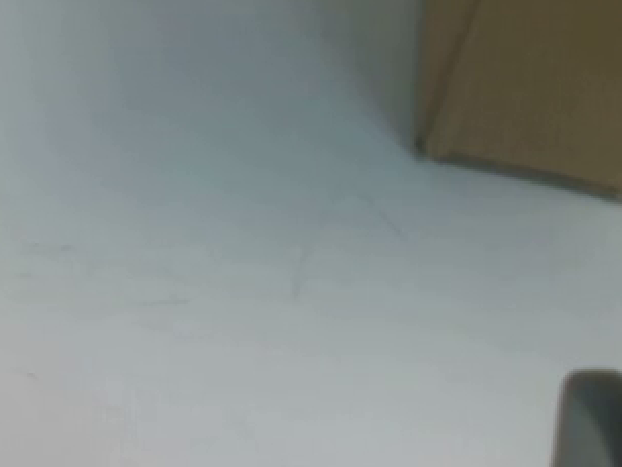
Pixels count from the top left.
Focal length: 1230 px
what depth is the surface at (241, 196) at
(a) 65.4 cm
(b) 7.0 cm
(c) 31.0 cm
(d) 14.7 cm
c
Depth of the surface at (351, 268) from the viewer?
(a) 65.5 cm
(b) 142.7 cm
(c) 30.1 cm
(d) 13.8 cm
c
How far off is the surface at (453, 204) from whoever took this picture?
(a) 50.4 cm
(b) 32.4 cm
b
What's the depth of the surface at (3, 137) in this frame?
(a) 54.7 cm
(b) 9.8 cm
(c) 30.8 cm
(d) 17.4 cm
c
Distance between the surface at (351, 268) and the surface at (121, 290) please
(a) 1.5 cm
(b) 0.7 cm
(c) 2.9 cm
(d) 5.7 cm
d
